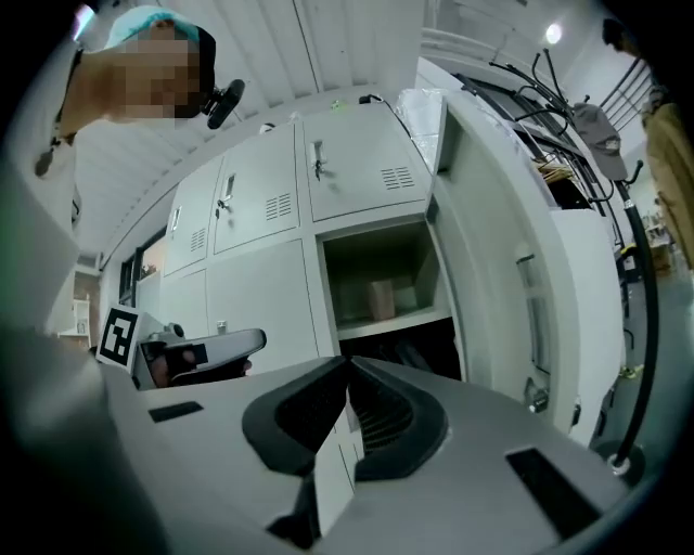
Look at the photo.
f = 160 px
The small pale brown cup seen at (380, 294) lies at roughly 40.8 cm from the camera.
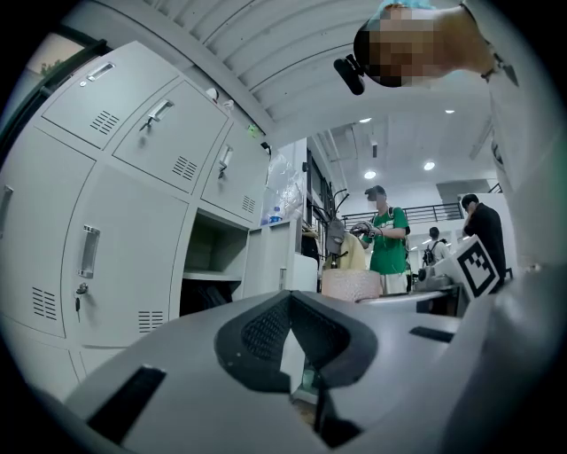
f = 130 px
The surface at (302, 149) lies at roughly 251.5 cm from the camera.
